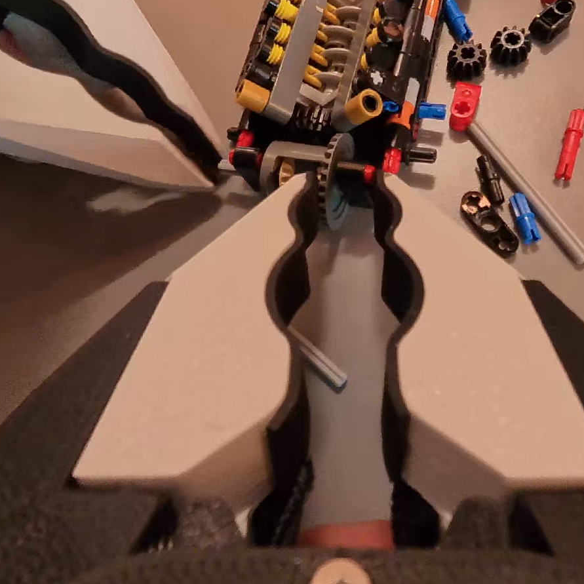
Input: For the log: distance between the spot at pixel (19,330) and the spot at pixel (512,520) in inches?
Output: Just about 6.5 in.
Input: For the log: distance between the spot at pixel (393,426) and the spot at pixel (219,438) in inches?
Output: Just about 1.0 in.
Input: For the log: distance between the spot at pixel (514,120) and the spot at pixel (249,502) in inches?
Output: Just about 5.6 in.
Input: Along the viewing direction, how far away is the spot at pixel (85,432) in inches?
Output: The camera is 2.9 in from the spot at pixel (85,432).
